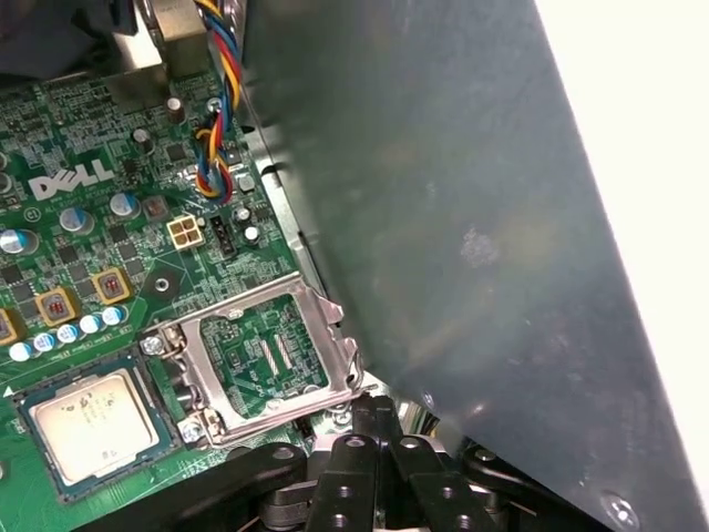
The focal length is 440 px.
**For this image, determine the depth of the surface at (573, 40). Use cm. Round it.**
Depth: 4 centimetres.

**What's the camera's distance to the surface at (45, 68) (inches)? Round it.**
The camera is 4 inches from the surface at (45, 68).

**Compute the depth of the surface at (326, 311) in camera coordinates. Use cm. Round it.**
Somewhere near 18 centimetres.

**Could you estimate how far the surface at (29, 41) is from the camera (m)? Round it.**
The camera is 0.10 metres from the surface at (29, 41).

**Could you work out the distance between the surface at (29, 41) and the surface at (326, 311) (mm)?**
It comes to 121 millimetres.

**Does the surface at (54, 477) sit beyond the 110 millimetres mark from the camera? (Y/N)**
Y

